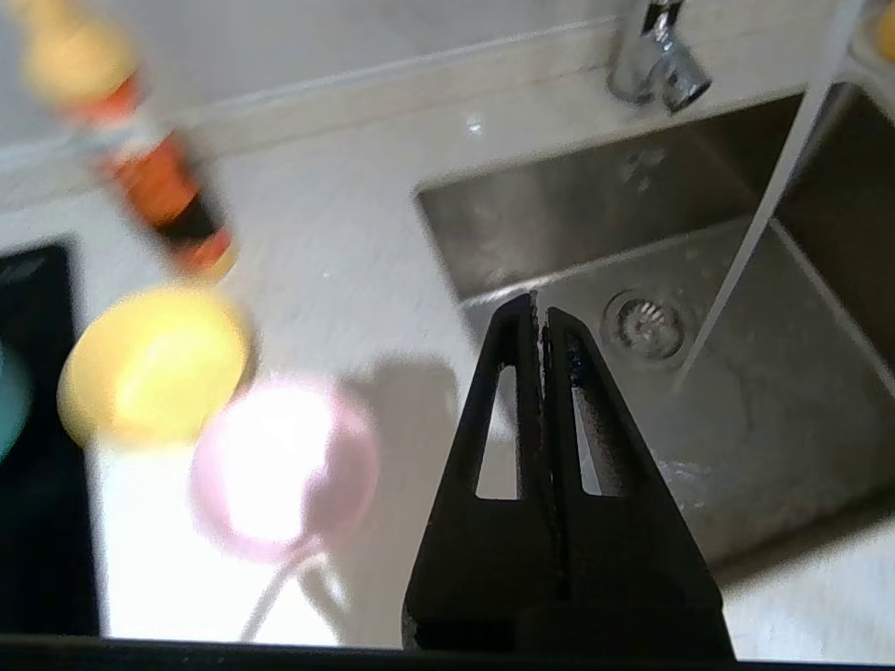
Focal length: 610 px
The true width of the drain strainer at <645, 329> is 0.101 m.
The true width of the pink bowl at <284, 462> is 0.121 m.
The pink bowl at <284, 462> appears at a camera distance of 0.436 m.
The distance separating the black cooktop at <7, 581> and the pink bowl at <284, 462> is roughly 0.189 m.
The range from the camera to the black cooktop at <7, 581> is 0.394 m.
